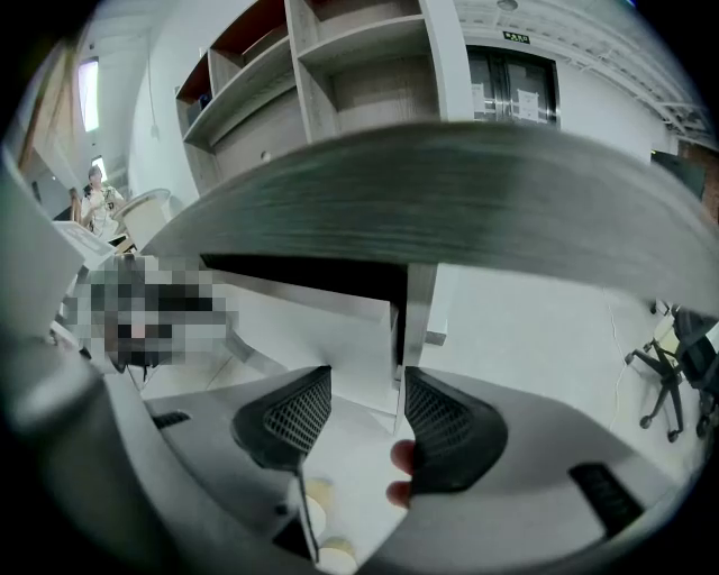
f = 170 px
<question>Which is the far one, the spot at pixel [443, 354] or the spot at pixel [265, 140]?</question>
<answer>The spot at pixel [443, 354].</answer>
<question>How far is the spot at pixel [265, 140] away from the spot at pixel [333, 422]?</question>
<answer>I'd say 0.995 m.</answer>
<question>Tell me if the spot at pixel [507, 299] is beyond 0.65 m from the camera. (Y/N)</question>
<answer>Y.</answer>
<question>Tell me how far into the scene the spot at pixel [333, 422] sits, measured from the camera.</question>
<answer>Somewhere near 0.517 m.</answer>
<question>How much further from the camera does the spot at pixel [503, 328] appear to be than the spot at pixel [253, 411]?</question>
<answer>About 0.668 m.</answer>
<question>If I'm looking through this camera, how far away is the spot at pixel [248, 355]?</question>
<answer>It's 0.782 m away.</answer>
